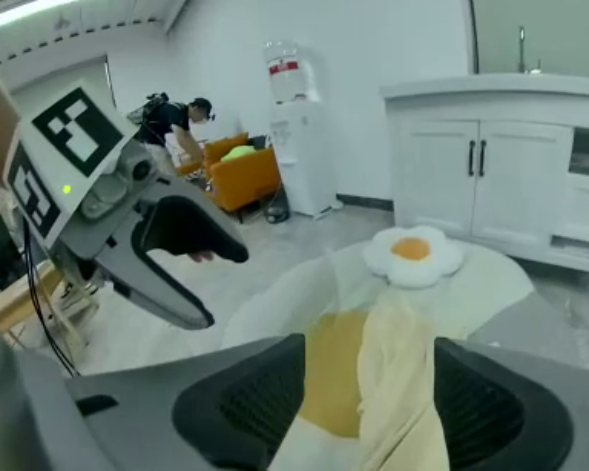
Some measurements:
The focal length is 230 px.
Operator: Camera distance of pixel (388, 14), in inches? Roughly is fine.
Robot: Approximately 36 inches.
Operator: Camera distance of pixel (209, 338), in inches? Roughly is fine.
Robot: Approximately 41 inches.
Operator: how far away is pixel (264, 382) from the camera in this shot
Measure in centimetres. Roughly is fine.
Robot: Approximately 7 centimetres.
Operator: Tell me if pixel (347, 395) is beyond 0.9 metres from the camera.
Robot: No.
